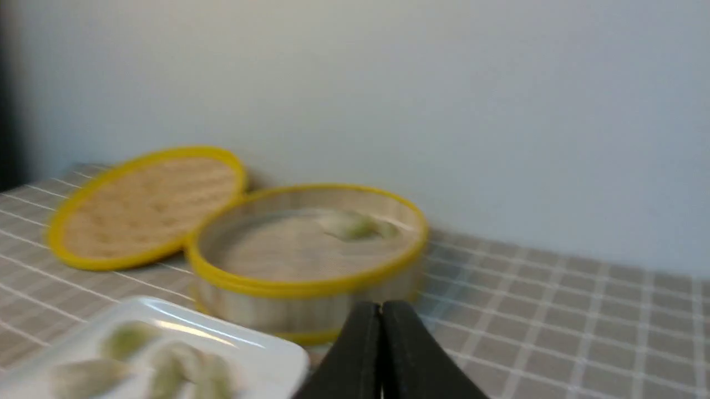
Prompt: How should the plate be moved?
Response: Grip it by the rim and keep it level so the food on it doesn't slide off.

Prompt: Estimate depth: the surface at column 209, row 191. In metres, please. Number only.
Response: 0.584

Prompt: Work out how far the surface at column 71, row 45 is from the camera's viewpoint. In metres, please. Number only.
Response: 0.723

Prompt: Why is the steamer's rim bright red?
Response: The steamer's rim is actually yellow, not red.

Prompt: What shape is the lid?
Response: The lid is round.

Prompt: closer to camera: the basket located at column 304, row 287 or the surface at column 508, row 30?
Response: basket located at column 304, row 287

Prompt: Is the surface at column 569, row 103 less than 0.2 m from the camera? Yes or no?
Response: no

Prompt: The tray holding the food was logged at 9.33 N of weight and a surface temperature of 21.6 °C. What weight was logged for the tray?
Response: 9.33 N

